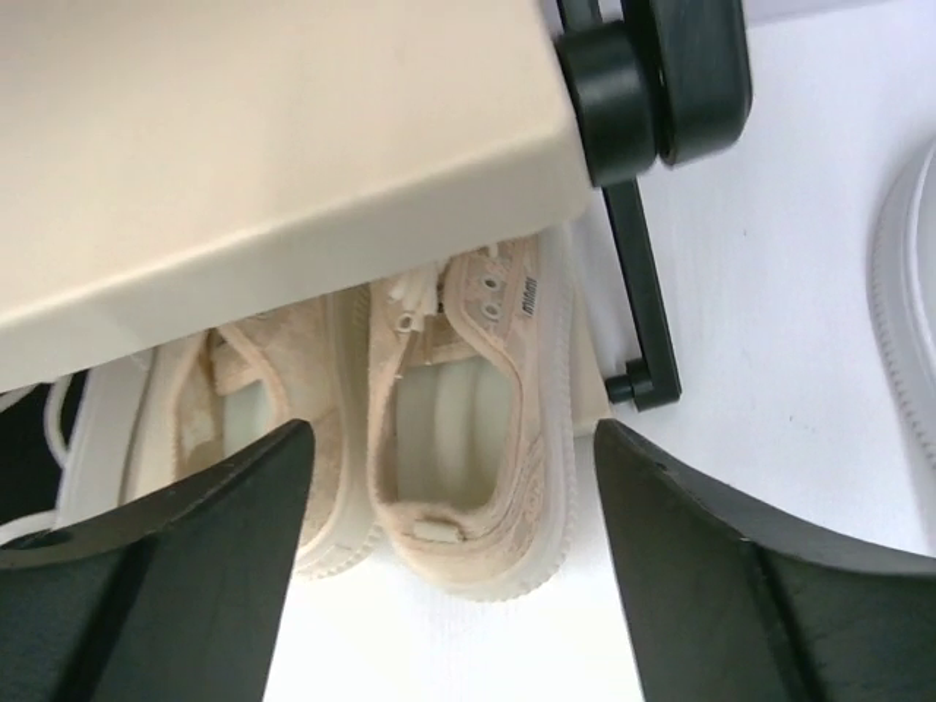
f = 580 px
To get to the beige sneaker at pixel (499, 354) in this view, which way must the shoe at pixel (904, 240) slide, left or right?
left
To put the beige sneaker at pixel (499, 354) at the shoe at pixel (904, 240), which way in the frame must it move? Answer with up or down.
up
